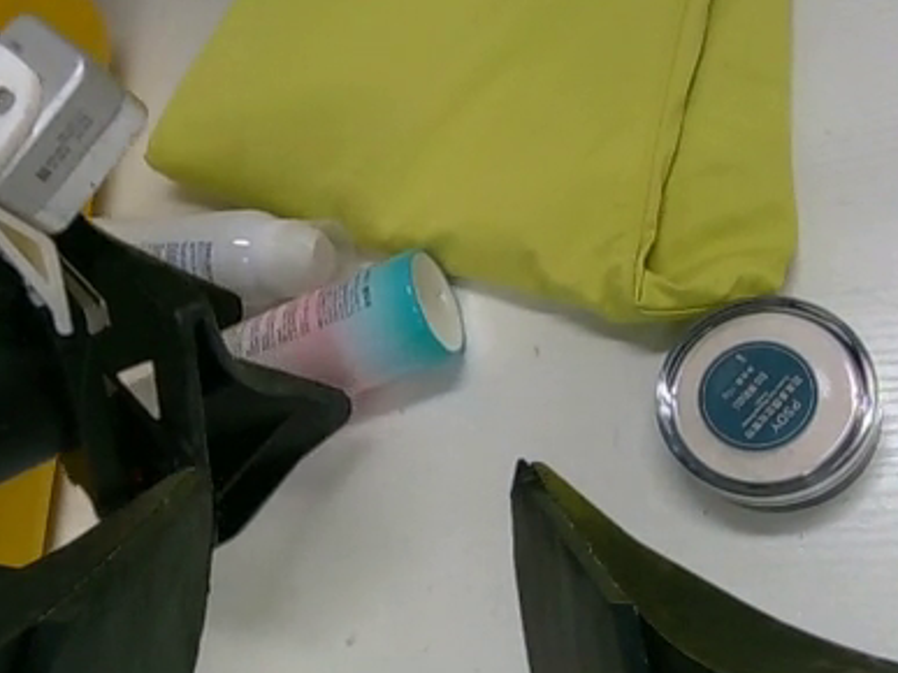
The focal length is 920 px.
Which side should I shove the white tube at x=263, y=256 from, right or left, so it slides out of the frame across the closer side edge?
right
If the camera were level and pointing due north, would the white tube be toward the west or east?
west
